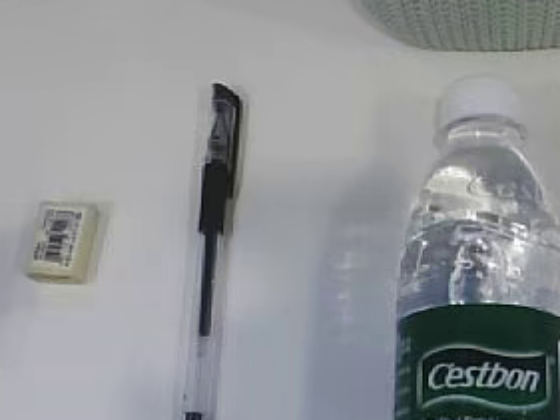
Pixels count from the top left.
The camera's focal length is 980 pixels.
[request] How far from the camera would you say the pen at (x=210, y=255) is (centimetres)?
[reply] About 39.5 centimetres
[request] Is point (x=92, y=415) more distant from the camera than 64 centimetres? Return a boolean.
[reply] False
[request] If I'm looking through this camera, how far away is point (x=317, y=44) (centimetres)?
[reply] About 43.0 centimetres
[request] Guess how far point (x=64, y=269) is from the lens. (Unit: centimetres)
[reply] About 39.7 centimetres
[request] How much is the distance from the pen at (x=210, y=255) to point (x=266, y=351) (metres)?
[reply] About 0.046 metres
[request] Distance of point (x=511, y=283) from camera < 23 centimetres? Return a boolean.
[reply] False
